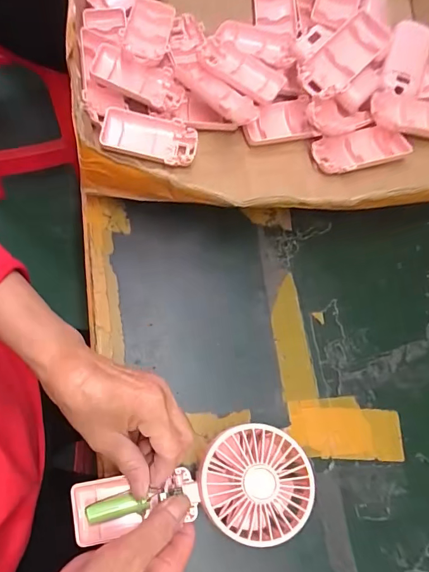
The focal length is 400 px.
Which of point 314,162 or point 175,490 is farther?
point 314,162

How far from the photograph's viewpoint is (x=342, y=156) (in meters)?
0.457

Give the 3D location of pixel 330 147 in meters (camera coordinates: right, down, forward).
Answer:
(0.111, -0.136, 0.465)

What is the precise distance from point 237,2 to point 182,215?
1.039ft

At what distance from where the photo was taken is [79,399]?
0.260m

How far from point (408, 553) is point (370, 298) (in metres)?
0.228

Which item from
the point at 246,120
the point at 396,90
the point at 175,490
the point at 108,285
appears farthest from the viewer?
the point at 396,90

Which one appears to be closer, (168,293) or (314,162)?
(168,293)

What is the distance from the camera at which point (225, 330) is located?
38.7 cm

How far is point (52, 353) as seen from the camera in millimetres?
271

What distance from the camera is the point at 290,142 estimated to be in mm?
468

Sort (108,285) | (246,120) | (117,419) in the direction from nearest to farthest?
(117,419)
(108,285)
(246,120)

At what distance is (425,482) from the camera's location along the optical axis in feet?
1.194

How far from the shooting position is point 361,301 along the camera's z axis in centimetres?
42.3

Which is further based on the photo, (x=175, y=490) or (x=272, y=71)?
(x=272, y=71)

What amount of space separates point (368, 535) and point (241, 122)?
0.398 metres

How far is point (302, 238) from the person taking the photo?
1.443ft

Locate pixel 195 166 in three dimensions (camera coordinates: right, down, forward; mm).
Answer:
(-26, -117, 432)

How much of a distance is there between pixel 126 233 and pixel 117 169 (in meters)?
0.071

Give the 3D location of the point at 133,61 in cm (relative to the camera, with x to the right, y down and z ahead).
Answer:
(-8.9, -22.1, 43.2)

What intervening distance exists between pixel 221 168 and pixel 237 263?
0.341ft

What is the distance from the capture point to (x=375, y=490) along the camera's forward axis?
35.4 centimetres

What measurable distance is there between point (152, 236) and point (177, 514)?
25.6 centimetres
